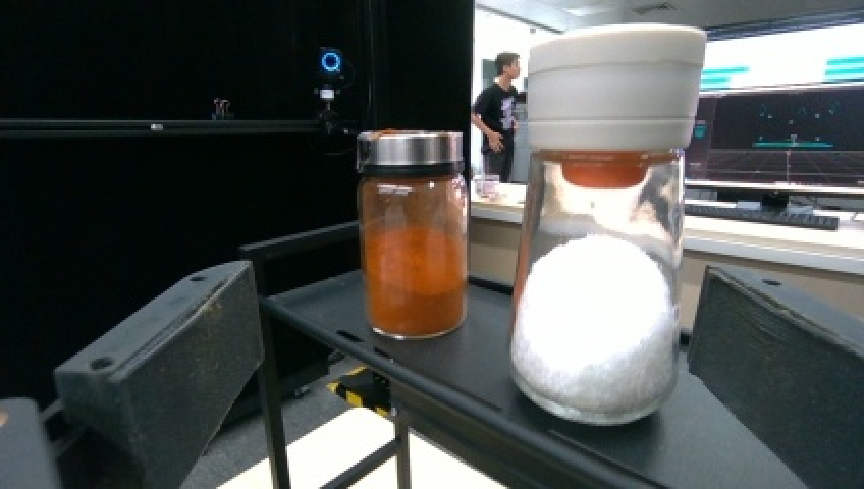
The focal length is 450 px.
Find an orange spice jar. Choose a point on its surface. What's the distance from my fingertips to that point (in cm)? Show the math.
Where the fingertips would meet: at (466, 270), depth ≈ 11.2 cm
Orange spice jar: at (412, 235), depth ≈ 20.3 cm
Ahead = object depth - fingertip depth = 20.3 - 11.2 = 9.1 cm
Right of the fingertips ≈ -1.7 cm
Down from the fingertips ≈ -1.1 cm
Total distance = sqrt(ahead^2 + right^2 + down^2) = sqrt(9.1^2 + (-1.7)^2 + (-1.1)^2) = 9.3 cm
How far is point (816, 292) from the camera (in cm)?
120.7
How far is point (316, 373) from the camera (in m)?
1.739
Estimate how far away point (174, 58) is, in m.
1.116
